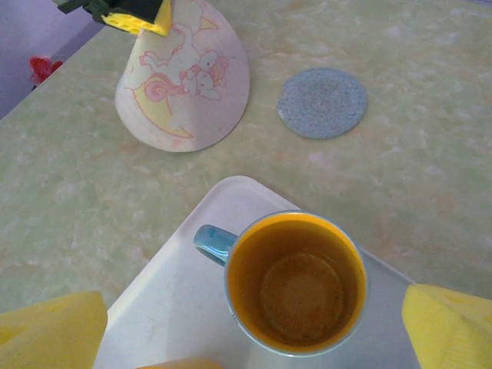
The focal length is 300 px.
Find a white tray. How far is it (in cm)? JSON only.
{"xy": [169, 307], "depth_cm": 29.6}
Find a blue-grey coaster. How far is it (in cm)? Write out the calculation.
Location: (321, 102)
Edge pixels: (281, 93), (364, 114)
Span in pixels = sqrt((364 - 281)^2 + (114 - 93)^2) = 86 px
Actual span ≈ 10.5 cm
Distance = focal length * actual span / span in pixels = 300 * 10.5 / 86 = 36.6 cm
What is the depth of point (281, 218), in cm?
19.7
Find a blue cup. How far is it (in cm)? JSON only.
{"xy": [296, 280], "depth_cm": 27.7}
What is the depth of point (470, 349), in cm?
6.7
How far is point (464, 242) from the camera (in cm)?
27.1
